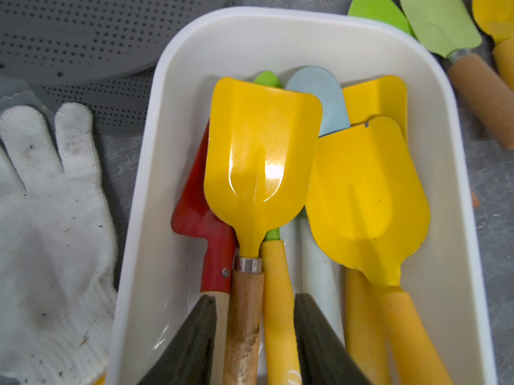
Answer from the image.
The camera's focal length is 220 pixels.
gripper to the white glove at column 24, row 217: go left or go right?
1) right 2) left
2
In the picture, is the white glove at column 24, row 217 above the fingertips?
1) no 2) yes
2
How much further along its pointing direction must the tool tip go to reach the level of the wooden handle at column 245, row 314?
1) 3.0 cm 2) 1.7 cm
2
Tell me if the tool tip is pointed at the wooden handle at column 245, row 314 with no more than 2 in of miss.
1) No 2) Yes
2
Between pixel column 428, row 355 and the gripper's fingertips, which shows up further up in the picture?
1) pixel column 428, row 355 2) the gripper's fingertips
2
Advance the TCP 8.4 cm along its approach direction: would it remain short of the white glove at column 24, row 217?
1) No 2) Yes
1
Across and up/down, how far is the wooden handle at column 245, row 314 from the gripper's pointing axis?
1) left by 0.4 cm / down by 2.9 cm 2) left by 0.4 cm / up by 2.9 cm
1
